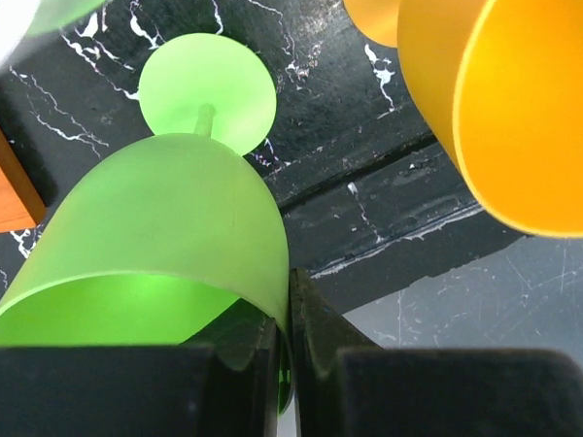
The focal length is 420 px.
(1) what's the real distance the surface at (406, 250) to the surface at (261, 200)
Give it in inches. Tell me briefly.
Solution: The distance is about 8.9 inches.
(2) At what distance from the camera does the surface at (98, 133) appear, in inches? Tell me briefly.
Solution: 10.1 inches or so.
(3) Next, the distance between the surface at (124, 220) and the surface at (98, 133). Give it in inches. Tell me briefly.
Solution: roughly 7.3 inches
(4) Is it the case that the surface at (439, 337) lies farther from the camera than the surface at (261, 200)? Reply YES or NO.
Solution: YES
